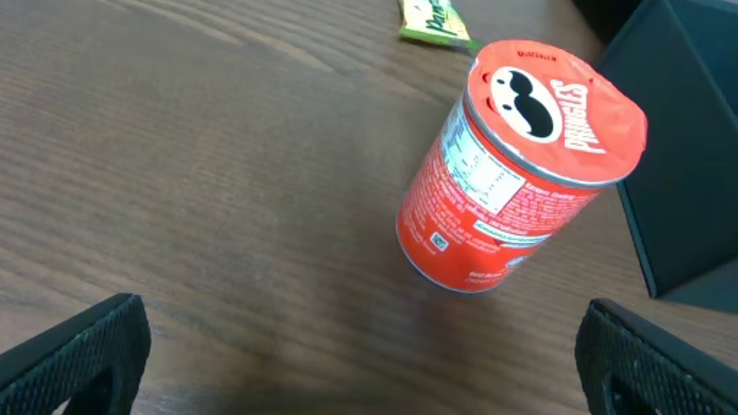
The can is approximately 2.3 inches in width.
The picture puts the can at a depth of 6.5 inches.
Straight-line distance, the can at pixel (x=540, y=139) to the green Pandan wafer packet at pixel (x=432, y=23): 7.3 inches.
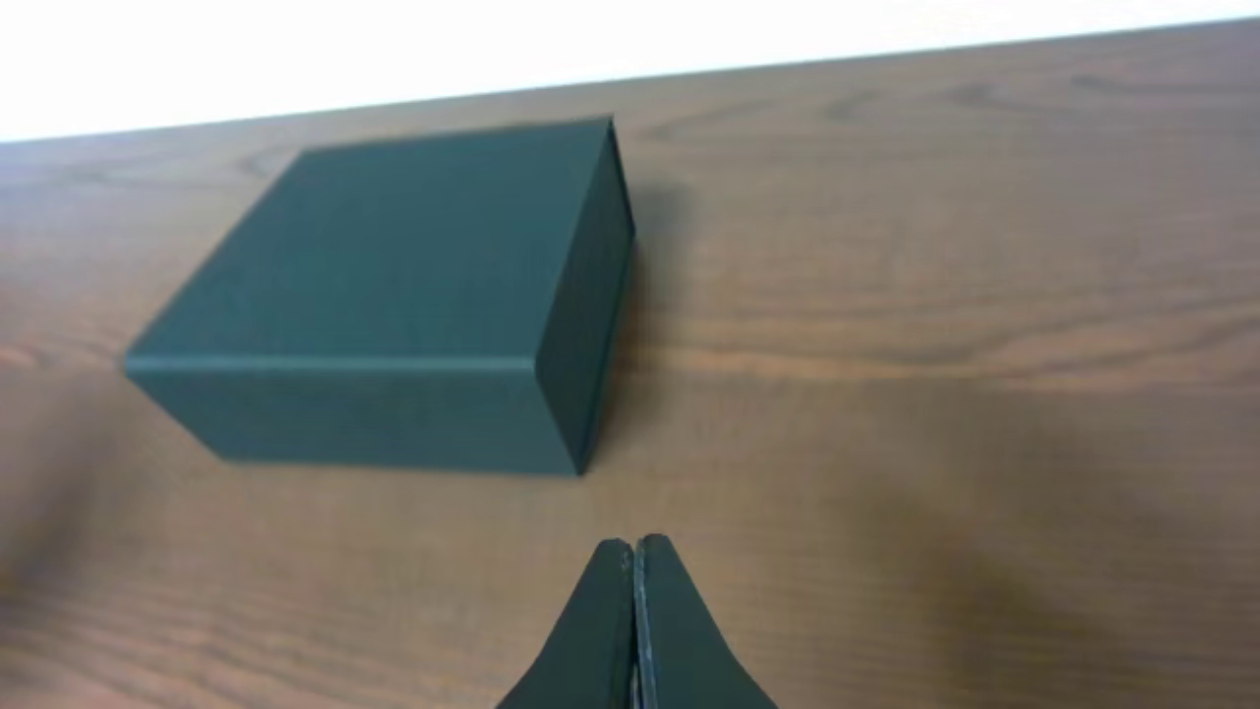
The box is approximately 8.4 inches in width.
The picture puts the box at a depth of 10.2 inches.
